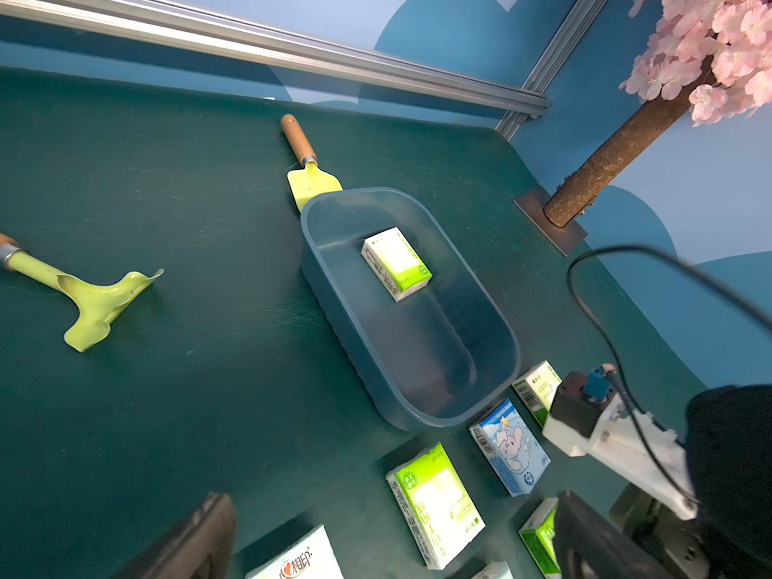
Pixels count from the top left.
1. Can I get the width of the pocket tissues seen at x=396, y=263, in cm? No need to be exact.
5 cm
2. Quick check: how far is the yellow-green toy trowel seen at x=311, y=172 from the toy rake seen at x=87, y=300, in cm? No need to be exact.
25 cm
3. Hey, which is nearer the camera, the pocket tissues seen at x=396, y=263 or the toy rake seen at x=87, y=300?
the toy rake
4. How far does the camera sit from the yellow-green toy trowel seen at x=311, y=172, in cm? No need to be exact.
39 cm
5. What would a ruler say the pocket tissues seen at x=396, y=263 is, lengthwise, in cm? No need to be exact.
8 cm
